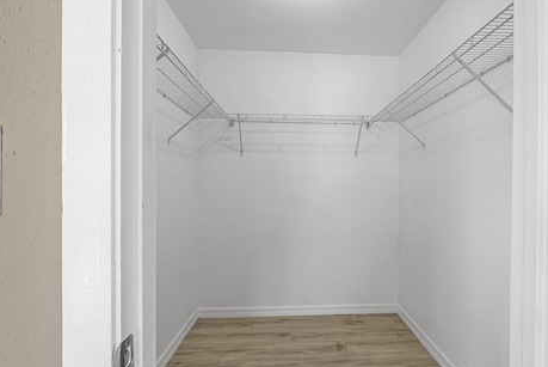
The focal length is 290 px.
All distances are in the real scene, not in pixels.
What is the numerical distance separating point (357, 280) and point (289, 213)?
0.88m

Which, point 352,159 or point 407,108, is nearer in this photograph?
point 407,108

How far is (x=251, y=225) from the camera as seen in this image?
8.83ft

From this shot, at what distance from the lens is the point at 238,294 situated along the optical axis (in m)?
2.66

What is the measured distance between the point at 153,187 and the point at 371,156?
7.80ft

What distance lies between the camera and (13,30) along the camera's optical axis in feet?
1.50

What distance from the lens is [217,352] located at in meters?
2.11

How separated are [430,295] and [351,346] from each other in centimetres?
68

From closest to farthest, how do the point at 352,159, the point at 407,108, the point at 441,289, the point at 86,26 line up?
the point at 86,26
the point at 441,289
the point at 407,108
the point at 352,159

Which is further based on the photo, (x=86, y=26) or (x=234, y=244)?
(x=234, y=244)

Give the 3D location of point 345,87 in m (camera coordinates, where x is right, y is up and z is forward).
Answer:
(0.67, 0.87, 2.64)

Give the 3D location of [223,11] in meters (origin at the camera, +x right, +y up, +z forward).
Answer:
(-0.32, 1.18, 2.14)

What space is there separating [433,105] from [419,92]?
0.46 ft

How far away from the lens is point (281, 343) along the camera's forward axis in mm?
2150

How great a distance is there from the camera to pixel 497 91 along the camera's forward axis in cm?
133

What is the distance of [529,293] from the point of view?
442mm

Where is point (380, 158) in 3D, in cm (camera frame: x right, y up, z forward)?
(100, 23, 262)

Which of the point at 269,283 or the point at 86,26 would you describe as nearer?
the point at 86,26

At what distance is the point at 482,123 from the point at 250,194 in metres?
1.87

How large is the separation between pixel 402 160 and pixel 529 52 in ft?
7.19

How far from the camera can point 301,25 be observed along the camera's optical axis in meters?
2.23

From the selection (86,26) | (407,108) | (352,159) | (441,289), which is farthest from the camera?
(352,159)

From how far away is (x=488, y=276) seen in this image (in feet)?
4.43
